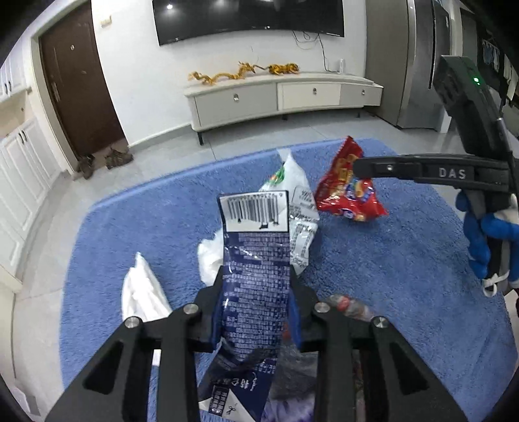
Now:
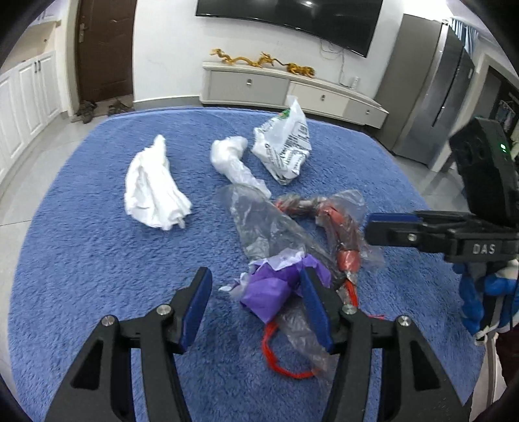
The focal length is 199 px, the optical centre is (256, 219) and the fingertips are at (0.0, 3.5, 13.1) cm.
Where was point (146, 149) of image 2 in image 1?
[132, 270]
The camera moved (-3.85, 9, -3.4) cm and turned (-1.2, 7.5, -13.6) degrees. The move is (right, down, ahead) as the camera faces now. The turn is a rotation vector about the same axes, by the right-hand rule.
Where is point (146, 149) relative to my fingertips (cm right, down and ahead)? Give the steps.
Match in image 1: (132, 270)
Lens distortion: too large to triangulate
Estimated depth ≈ 18.5 cm
Right of the camera ≈ -12.0 cm
Down from the camera ≈ -7.6 cm
From the fingertips = (right, down, depth) − fingertips = (-12.0, -7.6, 18.5) − (0.0, 3.5, 13.1) = (-12.0, -11.1, 5.4) cm
Between the fingers? no
